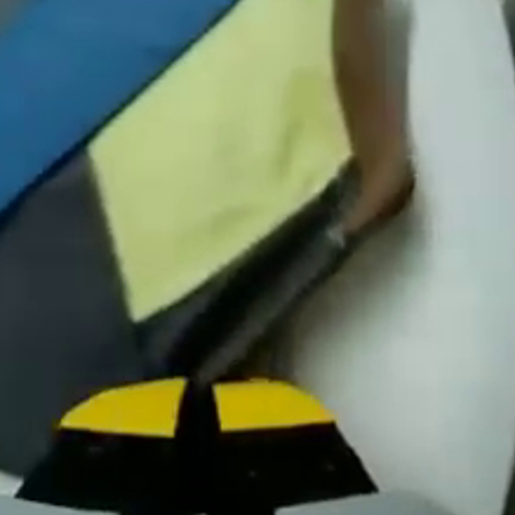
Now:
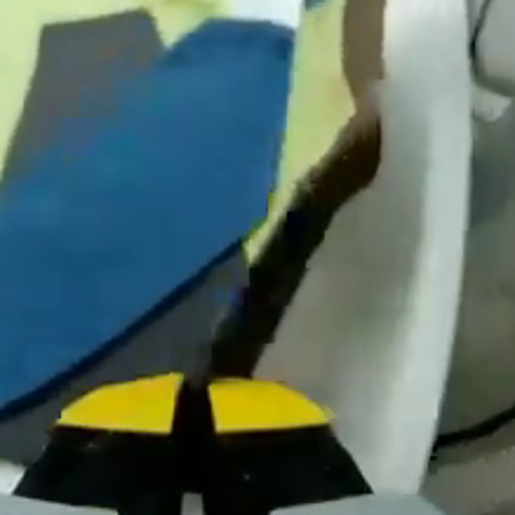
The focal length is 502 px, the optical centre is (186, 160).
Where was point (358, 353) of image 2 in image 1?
[399, 288]
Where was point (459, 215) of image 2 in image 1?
[503, 87]
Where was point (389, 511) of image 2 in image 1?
on the gripper
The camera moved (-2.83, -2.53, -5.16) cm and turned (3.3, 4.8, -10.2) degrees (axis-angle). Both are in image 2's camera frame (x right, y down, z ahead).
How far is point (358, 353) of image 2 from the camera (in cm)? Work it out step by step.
Match in image 1: (399, 288)
Lens distortion: too large to triangulate
Depth ≈ 18.5 cm
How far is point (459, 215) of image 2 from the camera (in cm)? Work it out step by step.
Match in image 1: (503, 87)
Lens distortion: too large to triangulate
Depth ≈ 22.8 cm
